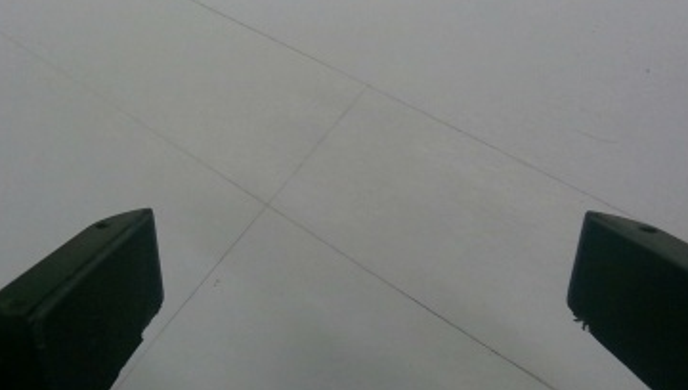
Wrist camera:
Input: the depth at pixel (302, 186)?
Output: around 8.3in
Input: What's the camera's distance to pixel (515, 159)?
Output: around 8.6in
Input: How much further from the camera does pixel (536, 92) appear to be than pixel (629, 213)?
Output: around 1.4in
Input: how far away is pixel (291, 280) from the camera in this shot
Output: around 7.5in
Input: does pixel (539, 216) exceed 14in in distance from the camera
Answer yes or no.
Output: no
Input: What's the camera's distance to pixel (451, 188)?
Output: around 8.3in
